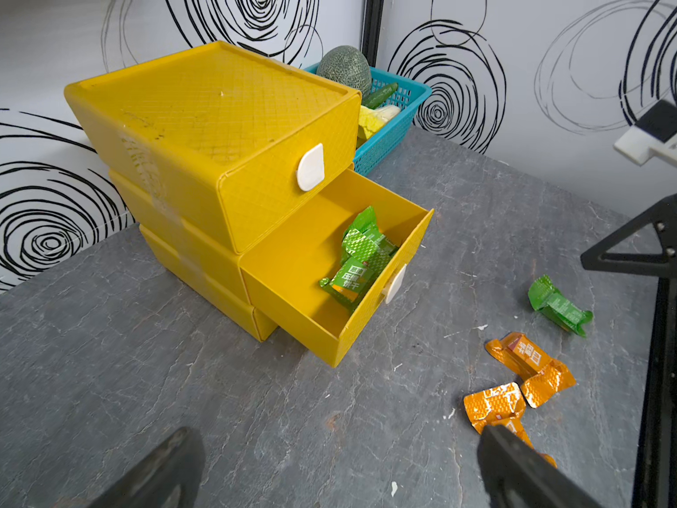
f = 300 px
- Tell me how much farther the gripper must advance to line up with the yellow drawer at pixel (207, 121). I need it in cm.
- 22 cm
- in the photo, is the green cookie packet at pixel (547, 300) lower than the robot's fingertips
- no
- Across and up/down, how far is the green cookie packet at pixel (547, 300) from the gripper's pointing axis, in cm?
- 29 cm right; 14 cm down
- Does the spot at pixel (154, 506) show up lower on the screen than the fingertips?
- yes
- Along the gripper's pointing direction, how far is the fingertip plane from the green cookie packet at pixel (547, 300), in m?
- 0.29 m
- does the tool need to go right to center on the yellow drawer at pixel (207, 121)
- no
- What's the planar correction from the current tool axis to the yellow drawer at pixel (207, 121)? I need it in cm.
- 11 cm left; 8 cm up
